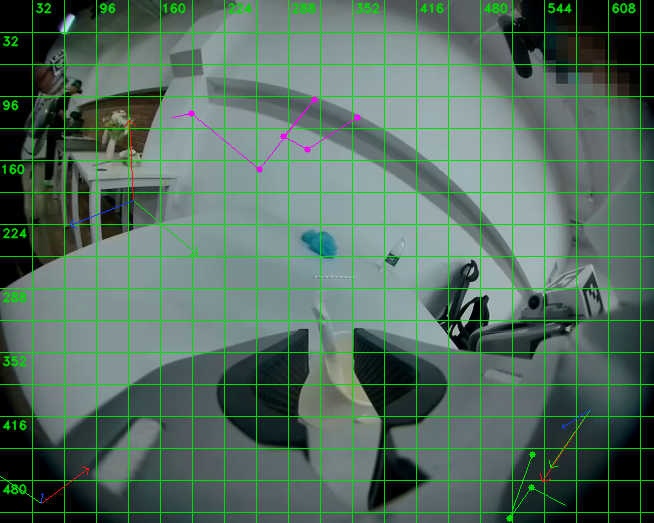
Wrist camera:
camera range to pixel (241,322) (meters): 0.209
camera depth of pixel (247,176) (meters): 0.901
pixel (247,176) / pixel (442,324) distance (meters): 1.840
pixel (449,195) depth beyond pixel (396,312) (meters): 0.442
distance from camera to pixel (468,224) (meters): 0.993
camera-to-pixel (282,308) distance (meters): 0.279
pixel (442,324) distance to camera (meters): 1.030
